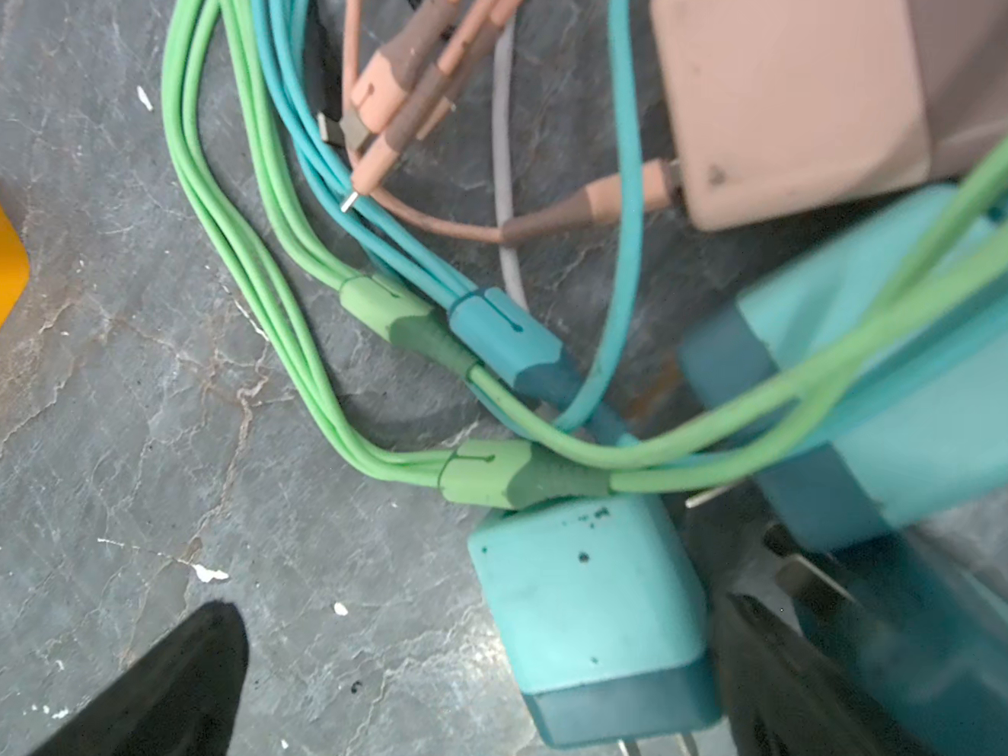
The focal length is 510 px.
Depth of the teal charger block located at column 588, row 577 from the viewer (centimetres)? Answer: Looks like 9.6 cm.
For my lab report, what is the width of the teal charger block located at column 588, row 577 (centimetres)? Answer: Something like 4.0 cm.
